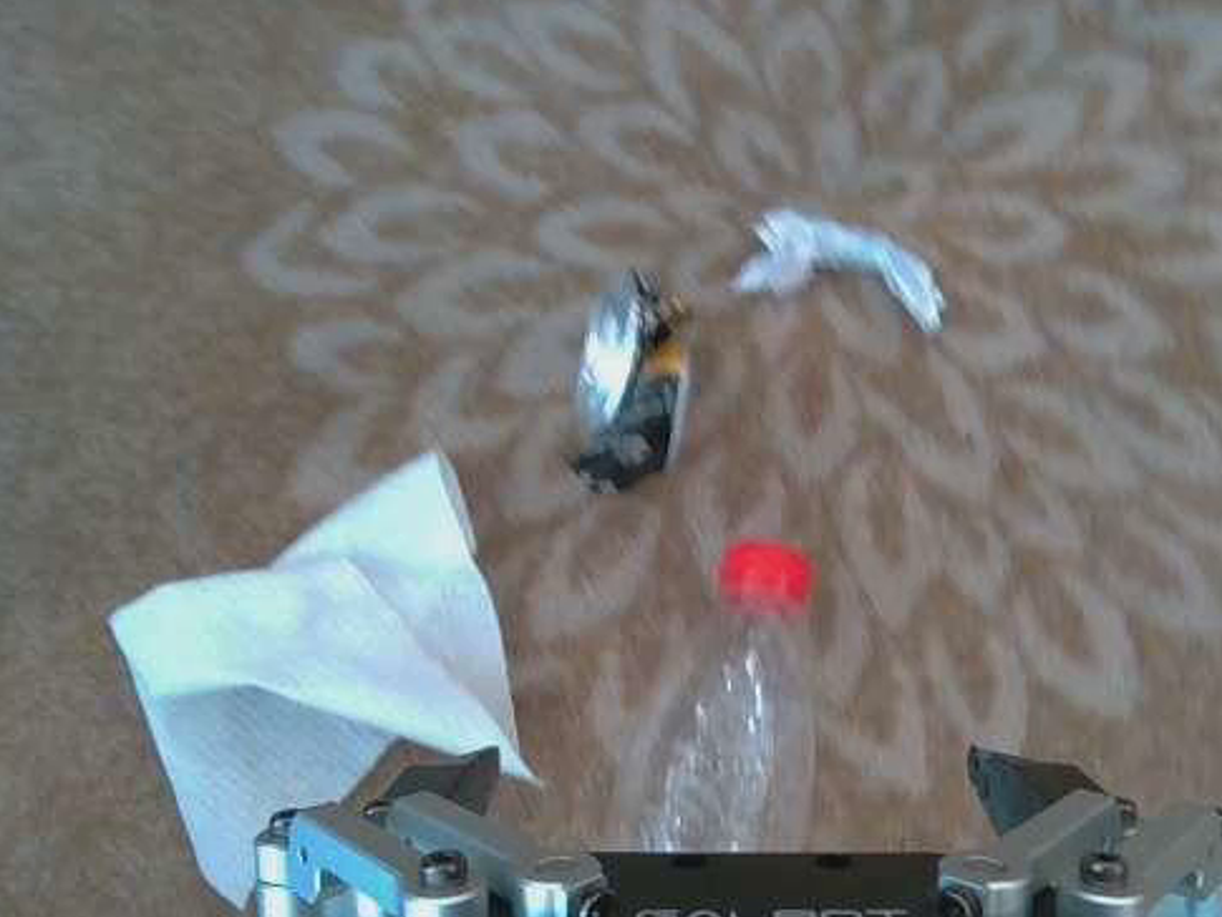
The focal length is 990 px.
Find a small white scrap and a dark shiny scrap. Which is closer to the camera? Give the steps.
Small white scrap: pixel (840, 255), depth ~ 40.2 cm
Dark shiny scrap: pixel (628, 376), depth ~ 33.3 cm
Comparison: 33.3 < 40.2
Answer: dark shiny scrap
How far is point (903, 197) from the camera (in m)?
0.418
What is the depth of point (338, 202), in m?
0.406
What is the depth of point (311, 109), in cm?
41.7
